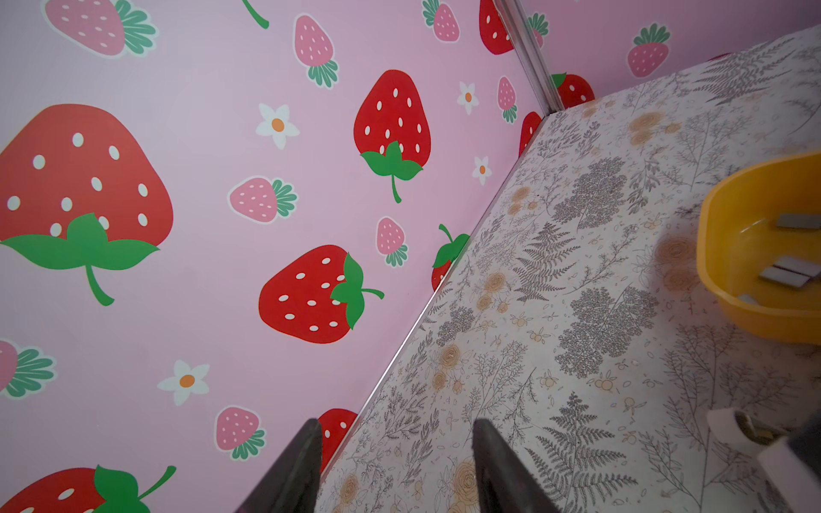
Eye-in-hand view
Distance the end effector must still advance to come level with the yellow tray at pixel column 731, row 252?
roughly 0.214 metres
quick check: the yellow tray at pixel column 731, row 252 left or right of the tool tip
right
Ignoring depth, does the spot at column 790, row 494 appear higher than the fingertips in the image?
no
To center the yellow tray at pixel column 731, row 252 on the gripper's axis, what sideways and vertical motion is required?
0.357 metres to the right / 0.033 metres down
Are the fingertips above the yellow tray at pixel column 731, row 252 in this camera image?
no
